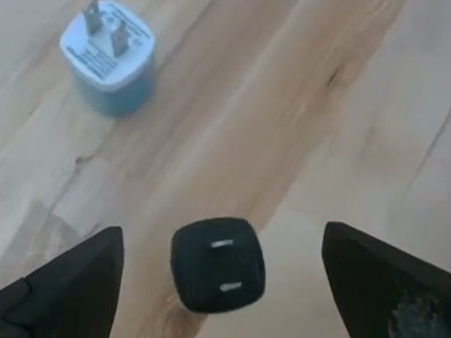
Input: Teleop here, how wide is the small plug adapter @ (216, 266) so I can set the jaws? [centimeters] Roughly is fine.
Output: 3 centimeters
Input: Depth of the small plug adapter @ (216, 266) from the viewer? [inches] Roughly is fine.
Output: 5 inches
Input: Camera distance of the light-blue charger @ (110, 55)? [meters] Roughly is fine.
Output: 0.14 meters
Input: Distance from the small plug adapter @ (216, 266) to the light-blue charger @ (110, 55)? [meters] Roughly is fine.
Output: 0.08 meters
